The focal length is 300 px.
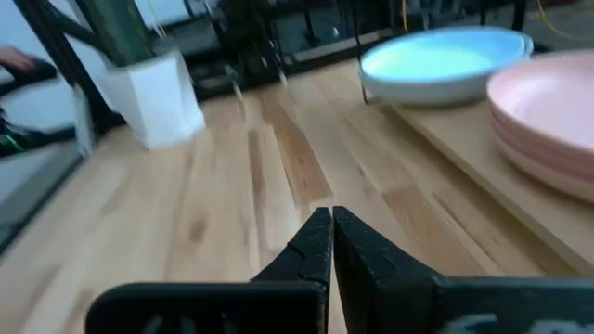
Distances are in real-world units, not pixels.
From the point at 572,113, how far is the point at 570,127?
0.86 inches

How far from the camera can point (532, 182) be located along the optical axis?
0.726ft

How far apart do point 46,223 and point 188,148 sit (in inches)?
8.45

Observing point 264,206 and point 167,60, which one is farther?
point 167,60

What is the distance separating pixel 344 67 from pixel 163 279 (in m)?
0.561

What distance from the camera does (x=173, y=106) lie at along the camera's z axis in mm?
509

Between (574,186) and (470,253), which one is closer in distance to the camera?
(574,186)

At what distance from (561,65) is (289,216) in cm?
29.4

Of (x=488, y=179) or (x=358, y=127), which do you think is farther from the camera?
(x=358, y=127)

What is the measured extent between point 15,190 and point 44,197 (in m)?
0.097

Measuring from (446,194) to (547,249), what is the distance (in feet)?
0.289

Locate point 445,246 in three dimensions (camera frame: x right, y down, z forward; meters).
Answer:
(0.115, 0.065, 0.245)

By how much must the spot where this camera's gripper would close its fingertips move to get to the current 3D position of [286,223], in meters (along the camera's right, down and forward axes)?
(-0.028, 0.039, 0.198)

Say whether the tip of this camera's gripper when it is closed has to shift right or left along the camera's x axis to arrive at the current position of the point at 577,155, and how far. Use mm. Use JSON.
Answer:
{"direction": "right", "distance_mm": 143}

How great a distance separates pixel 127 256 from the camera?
1.042 feet

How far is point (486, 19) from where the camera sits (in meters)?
3.277

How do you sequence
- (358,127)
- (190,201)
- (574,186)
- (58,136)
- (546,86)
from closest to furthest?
1. (574,186)
2. (546,86)
3. (190,201)
4. (358,127)
5. (58,136)

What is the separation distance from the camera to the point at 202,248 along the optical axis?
30.4 centimetres

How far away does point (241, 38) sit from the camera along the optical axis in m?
0.642

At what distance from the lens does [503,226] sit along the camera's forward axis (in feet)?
0.811

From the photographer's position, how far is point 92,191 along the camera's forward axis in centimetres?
45.4

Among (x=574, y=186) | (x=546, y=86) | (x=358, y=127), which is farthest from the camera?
(x=358, y=127)

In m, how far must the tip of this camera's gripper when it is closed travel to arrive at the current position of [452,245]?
0.180

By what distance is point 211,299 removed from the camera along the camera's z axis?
3.5 cm

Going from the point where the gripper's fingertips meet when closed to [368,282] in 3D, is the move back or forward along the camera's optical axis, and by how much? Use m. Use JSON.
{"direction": "back", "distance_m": 0.046}

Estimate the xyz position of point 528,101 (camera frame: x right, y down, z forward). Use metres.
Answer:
(0.193, -0.056, 0.256)

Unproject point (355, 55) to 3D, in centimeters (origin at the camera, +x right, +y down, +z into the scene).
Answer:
(12.2, -26.4, 71.1)
